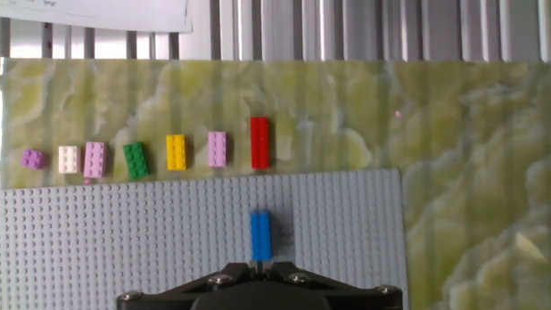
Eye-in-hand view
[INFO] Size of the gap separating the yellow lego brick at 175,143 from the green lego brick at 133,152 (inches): 0.7 inches
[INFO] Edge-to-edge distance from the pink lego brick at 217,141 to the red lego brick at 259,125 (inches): 0.9 inches
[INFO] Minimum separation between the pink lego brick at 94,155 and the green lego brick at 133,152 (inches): 0.7 inches
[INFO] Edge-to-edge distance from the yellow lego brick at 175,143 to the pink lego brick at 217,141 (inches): 0.8 inches
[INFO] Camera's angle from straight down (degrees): 4 degrees
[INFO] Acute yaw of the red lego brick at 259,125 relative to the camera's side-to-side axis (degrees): 90 degrees
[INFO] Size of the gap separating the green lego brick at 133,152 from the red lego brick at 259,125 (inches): 3.7 inches
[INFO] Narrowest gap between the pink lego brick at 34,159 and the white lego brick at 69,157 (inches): 0.5 inches
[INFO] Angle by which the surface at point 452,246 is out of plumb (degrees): 90 degrees
